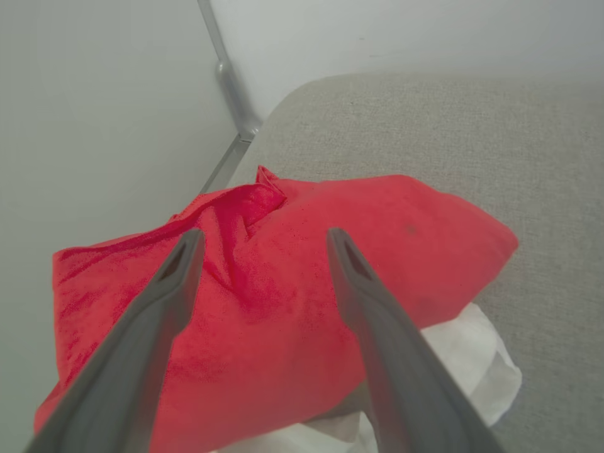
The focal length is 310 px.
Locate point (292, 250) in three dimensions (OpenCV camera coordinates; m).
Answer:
(-0.006, 0.014, 0.180)

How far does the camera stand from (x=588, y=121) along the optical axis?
0.861ft

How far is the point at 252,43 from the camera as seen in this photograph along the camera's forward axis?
0.596 metres

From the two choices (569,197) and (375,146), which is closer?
(569,197)

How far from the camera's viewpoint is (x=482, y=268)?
0.540 ft

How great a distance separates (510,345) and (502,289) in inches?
1.32

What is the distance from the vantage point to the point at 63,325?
171mm

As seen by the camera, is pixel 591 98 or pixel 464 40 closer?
pixel 591 98

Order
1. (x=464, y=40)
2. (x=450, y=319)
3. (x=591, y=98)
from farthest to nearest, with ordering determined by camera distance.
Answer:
(x=464, y=40) > (x=591, y=98) > (x=450, y=319)

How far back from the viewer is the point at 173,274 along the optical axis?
0.268 ft

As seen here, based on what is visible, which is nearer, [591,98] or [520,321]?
[520,321]

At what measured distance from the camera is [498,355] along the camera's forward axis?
0.160 meters

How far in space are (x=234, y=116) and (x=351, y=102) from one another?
39.2cm

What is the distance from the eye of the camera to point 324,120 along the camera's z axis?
326mm

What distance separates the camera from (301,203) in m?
0.201

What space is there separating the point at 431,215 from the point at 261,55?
1.891 feet

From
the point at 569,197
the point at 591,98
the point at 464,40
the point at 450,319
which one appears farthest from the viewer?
the point at 464,40

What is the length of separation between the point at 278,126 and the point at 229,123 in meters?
0.340

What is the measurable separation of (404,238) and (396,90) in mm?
227

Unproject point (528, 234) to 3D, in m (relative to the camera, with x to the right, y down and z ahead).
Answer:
(0.149, 0.006, 0.213)

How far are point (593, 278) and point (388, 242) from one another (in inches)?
5.20

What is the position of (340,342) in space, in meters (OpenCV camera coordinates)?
(0.019, 0.058, 0.156)

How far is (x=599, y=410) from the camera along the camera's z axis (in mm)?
158
